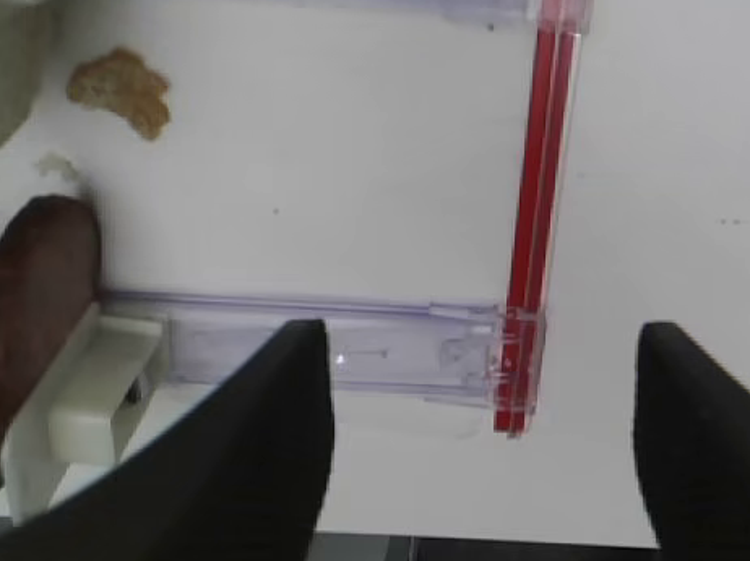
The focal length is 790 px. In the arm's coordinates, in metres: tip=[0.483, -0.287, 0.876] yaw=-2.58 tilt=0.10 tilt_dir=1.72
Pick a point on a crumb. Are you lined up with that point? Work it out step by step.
Crumb: pixel (114, 83)
Where the gripper would land: (498, 104)
Gap right in the image ~ -0.102 m
Gap up in the image ~ 0.005 m
Image right, in the arm's axes = (cos(yaw), sin(yaw)) = (cos(-2.58), sin(-2.58)) = (-0.846, -0.533)
Image up, in the arm's axes = (-sin(yaw), cos(yaw)) = (0.533, -0.846)
Move = gap right * image right + gap up * image up = -0.102 * (-0.846, -0.533) + 0.005 * (0.533, -0.846) = (0.089, 0.050) m
New position = tip + move = (0.483, -0.287) + (0.089, 0.050) = (0.572, -0.237) m
Distance to move = sqrt(0.089**2 + 0.050**2) = 0.102 m
Lined up (within 0.02 m)? 0.102 >= 0.02, so no
